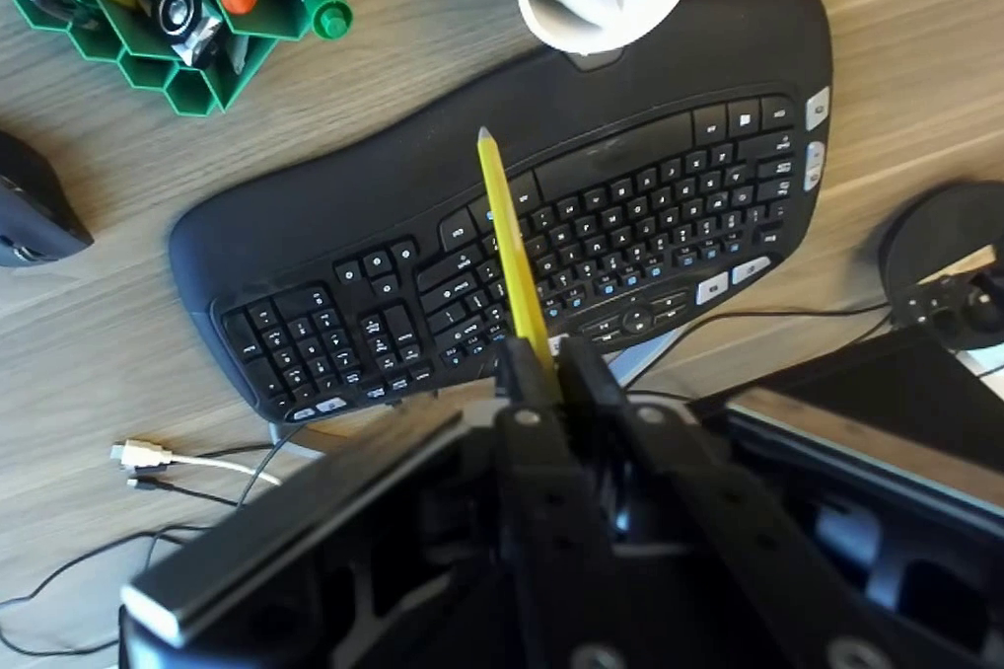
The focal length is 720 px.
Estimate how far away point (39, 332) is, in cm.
51.2
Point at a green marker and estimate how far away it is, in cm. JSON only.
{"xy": [327, 6], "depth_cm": 29.7}
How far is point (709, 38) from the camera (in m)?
0.457
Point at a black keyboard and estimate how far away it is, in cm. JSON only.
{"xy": [335, 262], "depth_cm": 48.7}
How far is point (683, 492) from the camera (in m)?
0.100
